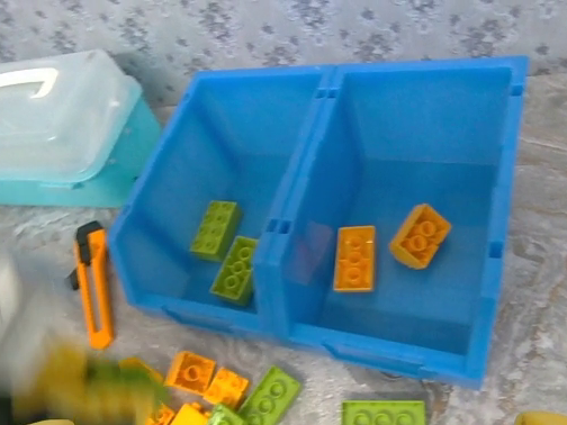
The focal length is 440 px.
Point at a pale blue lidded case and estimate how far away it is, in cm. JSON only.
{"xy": [36, 124], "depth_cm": 46.3}
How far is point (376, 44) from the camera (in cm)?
49.1
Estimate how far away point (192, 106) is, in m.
0.435
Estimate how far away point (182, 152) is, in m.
0.432
